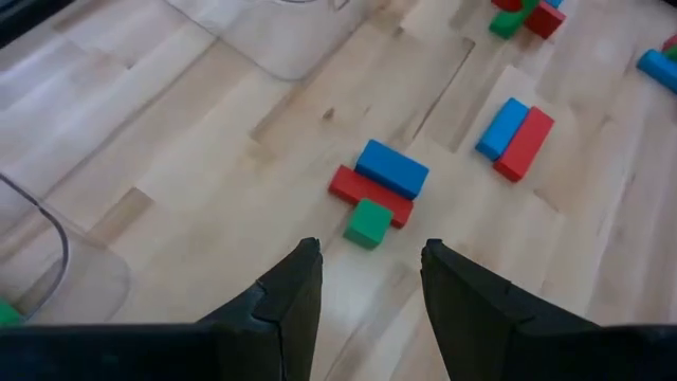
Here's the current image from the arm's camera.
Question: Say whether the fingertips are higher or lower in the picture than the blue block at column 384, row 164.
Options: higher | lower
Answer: lower

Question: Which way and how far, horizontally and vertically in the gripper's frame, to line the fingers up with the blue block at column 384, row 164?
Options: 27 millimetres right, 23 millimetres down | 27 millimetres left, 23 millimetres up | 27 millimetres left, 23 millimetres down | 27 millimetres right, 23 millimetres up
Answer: 27 millimetres right, 23 millimetres down

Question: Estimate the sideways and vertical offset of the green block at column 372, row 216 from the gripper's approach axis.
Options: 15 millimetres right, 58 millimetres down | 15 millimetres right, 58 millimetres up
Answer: 15 millimetres right, 58 millimetres down

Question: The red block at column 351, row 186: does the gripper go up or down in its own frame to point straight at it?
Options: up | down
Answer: down

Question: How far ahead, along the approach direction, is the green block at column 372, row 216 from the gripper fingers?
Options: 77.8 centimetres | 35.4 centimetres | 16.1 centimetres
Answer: 16.1 centimetres

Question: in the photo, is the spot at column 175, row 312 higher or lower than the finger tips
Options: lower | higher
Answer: lower

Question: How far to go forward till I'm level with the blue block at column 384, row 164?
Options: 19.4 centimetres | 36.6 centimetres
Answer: 19.4 centimetres

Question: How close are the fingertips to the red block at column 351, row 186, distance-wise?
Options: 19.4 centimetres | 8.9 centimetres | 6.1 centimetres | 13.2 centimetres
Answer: 19.4 centimetres

